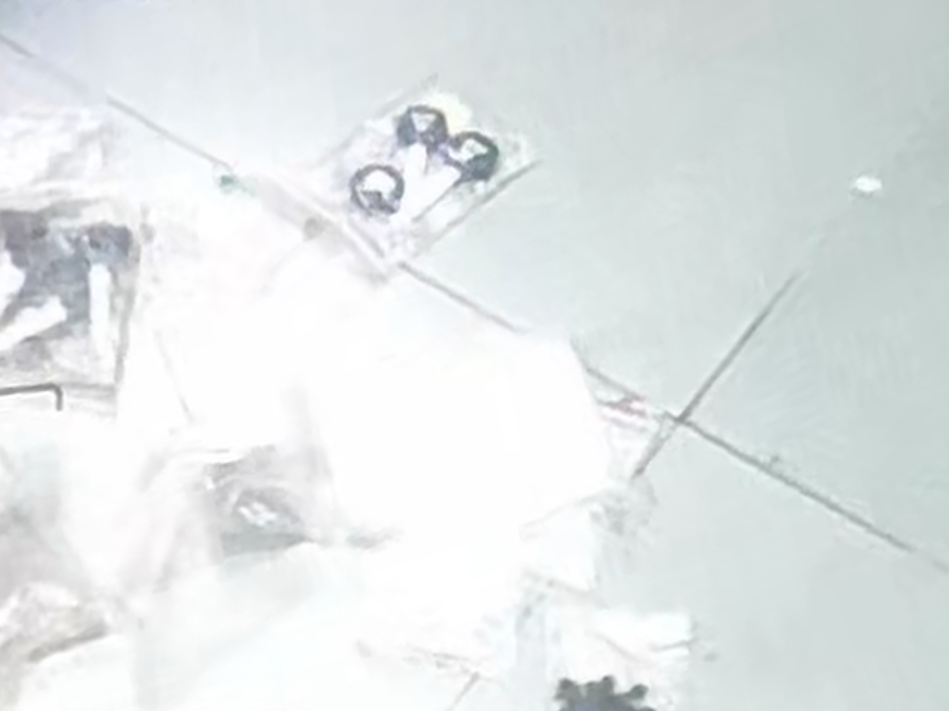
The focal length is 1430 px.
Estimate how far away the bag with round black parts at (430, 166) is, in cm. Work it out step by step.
Edges: (345, 239), (491, 123)
Actual span ≈ 11.3 cm
Span in the image = √((491 − 345)² + (239 − 123)²) = 186 px
Distance = focal length × actual span / span in the image = 1430 × 11.3 / 186 = 86.9 cm
